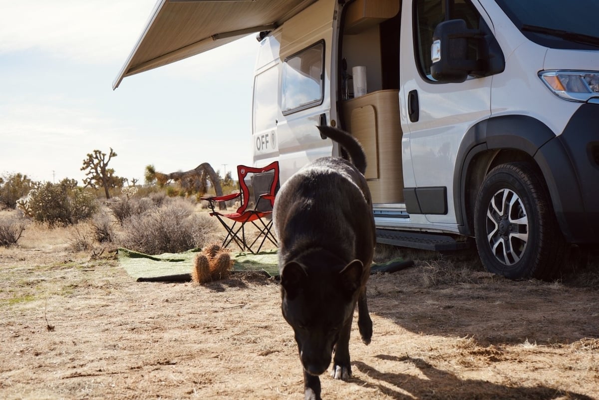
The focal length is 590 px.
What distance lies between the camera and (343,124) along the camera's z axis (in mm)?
7000

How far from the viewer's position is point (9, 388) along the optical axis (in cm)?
297

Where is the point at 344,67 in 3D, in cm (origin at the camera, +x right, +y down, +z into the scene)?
(55, -163, 727)

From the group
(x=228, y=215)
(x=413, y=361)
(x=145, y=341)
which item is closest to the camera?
(x=413, y=361)

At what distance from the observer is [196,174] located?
30031mm

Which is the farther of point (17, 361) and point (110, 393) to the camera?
point (17, 361)

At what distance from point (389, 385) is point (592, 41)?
319 centimetres

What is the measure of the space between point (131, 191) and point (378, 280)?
25.3 m

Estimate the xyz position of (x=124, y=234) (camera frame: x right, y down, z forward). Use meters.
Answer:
(-3.36, 0.66, 11.41)

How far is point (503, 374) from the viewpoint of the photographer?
113 inches

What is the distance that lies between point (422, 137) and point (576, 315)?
2.44 metres

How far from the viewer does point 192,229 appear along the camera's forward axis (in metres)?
10.7

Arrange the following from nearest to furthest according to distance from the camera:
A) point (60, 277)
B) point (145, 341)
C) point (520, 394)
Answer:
point (520, 394), point (145, 341), point (60, 277)

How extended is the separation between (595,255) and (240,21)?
5.39 m

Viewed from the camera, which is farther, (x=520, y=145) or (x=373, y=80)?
(x=373, y=80)

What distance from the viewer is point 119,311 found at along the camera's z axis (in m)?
4.99

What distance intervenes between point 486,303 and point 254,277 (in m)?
2.70

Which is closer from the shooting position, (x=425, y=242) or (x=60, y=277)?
(x=425, y=242)

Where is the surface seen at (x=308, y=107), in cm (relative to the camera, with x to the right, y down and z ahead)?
(11, -116, 739)

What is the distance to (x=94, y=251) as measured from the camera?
916 cm

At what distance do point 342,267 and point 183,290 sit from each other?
12.2 feet

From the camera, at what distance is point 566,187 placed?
14.1 ft

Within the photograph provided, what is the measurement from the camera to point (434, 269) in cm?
585
